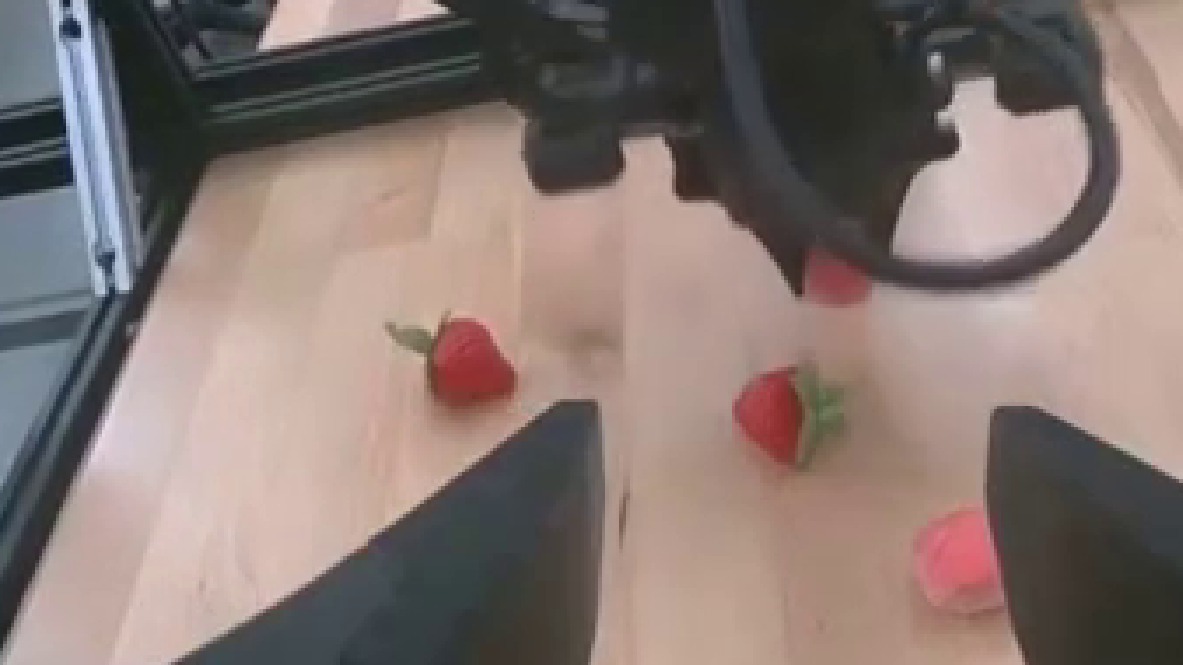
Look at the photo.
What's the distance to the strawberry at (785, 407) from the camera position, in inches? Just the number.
15.4
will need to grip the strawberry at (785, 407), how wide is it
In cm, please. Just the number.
3.2
